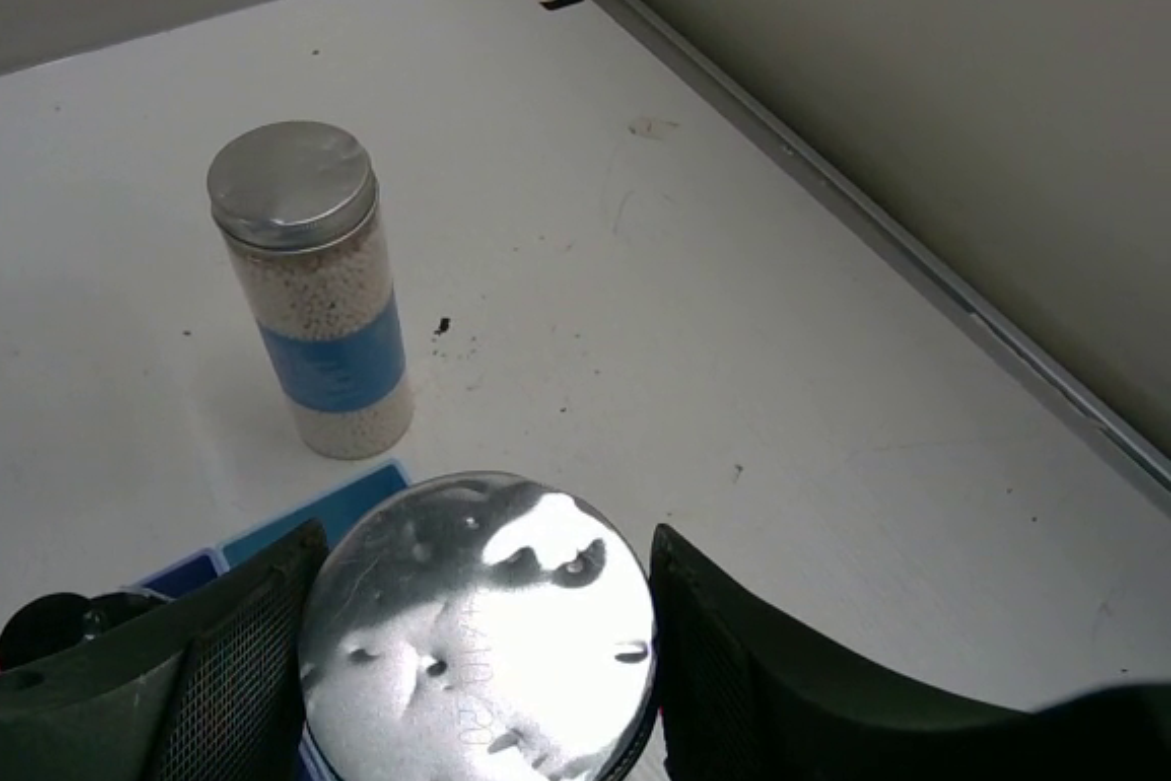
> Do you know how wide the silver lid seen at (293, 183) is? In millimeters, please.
58 mm.
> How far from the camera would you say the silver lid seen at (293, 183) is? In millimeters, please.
274 mm.
